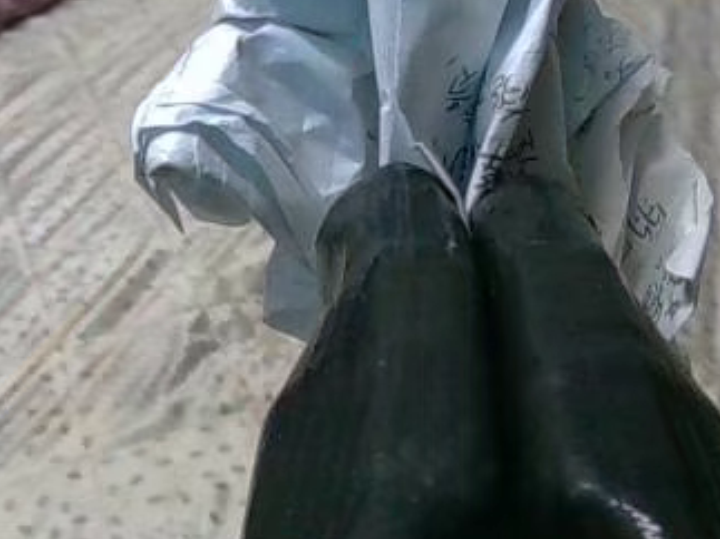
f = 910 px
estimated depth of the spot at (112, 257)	647 mm.
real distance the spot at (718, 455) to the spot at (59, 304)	592 mm.
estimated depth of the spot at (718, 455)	65 mm.
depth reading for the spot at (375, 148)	110 mm.
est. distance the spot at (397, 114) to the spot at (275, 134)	19 mm.
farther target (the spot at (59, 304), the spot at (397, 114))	The spot at (59, 304).
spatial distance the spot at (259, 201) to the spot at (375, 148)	16 mm.
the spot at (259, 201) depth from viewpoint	111 mm.
